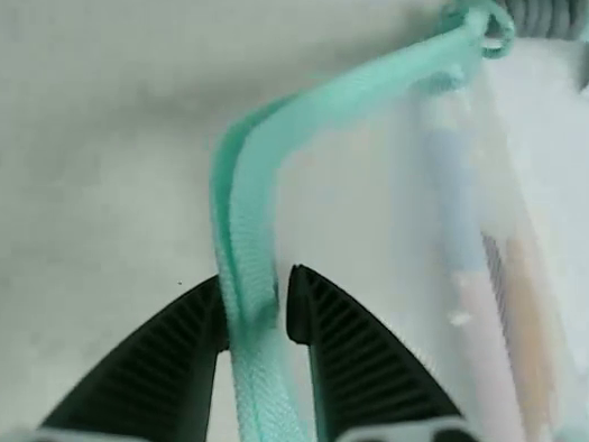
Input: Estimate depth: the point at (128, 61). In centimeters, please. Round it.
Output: Roughly 18 centimeters
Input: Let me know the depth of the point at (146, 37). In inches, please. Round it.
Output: Roughly 7 inches
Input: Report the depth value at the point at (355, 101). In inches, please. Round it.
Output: Roughly 7 inches
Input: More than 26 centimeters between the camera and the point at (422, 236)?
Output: No
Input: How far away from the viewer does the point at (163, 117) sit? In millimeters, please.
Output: Roughly 183 millimeters
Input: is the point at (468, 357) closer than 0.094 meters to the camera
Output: No
